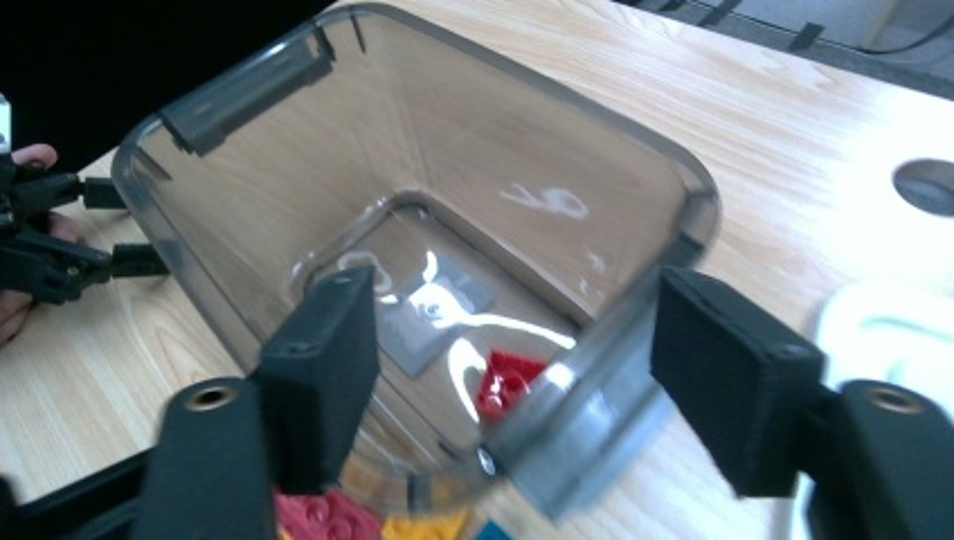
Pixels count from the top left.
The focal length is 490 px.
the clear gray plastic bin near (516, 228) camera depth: 32.9 cm
